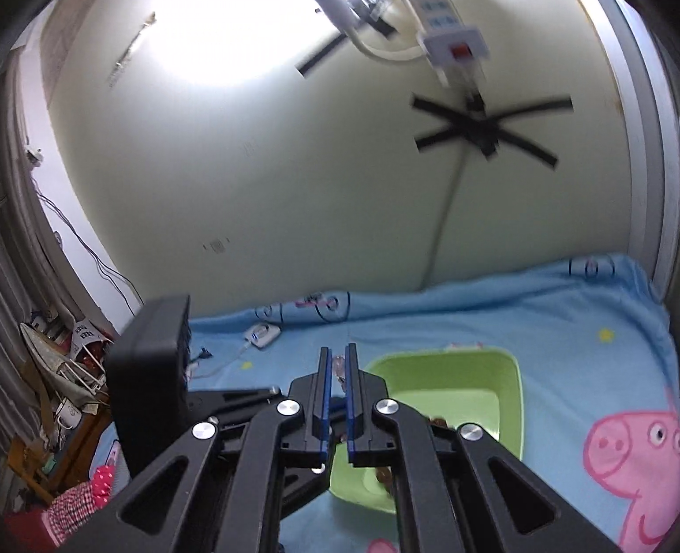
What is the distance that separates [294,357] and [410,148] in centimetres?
36.8

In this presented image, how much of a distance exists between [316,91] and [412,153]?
152mm

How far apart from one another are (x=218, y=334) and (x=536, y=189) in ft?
2.351

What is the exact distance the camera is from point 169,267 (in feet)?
1.946

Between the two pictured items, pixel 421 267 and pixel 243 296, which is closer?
pixel 421 267

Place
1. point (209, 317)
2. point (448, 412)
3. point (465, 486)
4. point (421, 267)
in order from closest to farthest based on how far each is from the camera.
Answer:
1. point (465, 486)
2. point (448, 412)
3. point (421, 267)
4. point (209, 317)

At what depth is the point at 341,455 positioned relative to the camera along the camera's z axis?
212mm

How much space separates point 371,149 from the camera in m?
0.330

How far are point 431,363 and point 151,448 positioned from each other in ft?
0.888

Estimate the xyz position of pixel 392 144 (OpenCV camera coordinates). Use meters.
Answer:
(0.067, -0.171, 0.319)

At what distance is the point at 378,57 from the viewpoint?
25.5 cm

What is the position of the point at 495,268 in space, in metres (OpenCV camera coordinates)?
(0.233, -0.014, 0.363)

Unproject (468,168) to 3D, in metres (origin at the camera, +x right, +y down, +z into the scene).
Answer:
(0.165, -0.141, 0.304)

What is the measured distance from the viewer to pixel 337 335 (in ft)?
1.440

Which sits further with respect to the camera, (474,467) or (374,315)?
(374,315)

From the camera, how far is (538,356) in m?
0.244

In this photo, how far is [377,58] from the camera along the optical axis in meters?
0.255

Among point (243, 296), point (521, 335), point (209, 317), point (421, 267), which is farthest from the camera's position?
point (209, 317)

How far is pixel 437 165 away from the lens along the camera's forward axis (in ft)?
1.036

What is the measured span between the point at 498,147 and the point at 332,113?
0.219m

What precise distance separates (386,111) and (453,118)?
0.084 meters

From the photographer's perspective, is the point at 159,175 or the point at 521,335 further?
the point at 159,175

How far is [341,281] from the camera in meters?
0.465
